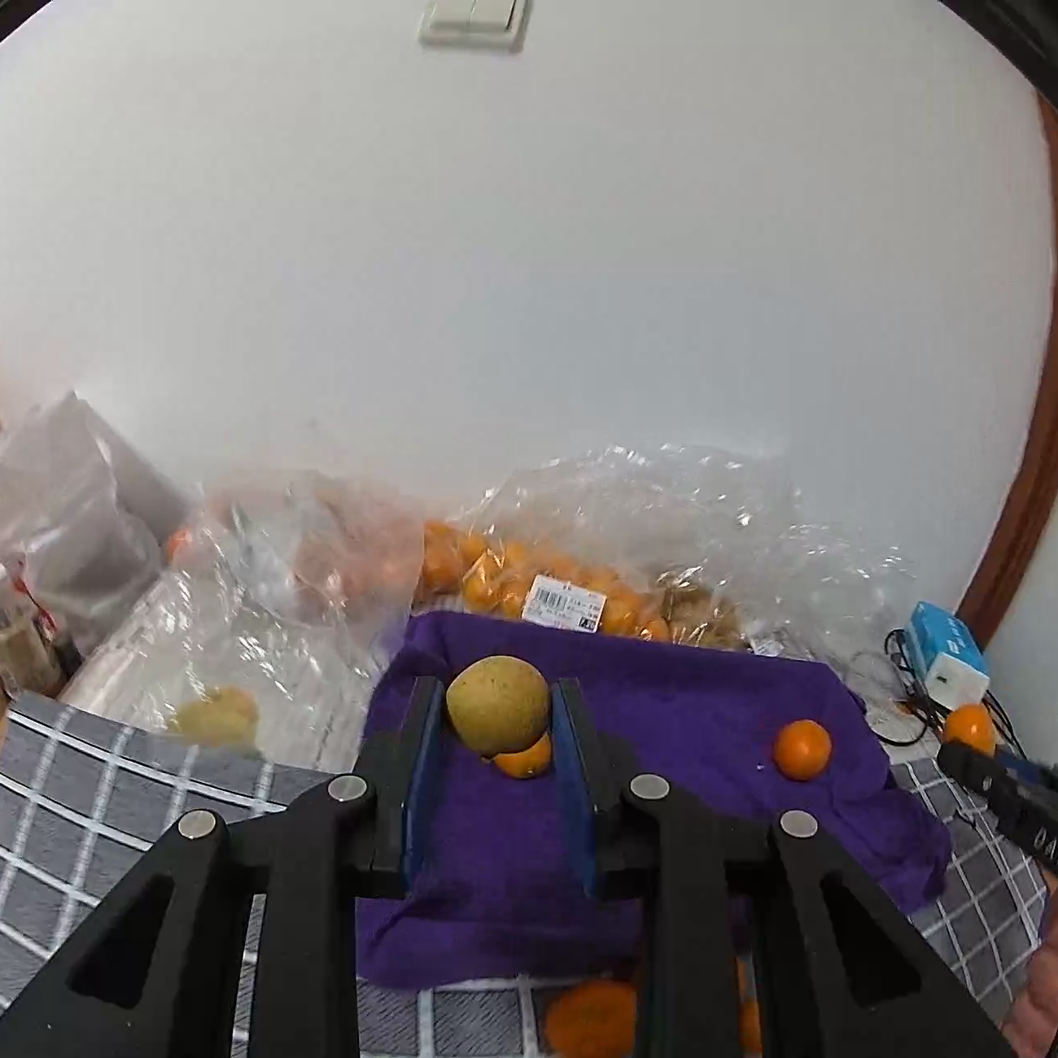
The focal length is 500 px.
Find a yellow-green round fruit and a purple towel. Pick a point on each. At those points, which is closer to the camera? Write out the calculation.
Yellow-green round fruit: at (496, 714), depth ≈ 10.9 cm
Purple towel: at (707, 746), depth ≈ 29.6 cm
Compare the depths: 10.9 < 29.6
Closer: yellow-green round fruit
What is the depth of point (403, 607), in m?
0.31
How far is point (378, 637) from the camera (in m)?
0.30
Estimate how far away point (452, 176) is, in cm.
31.6
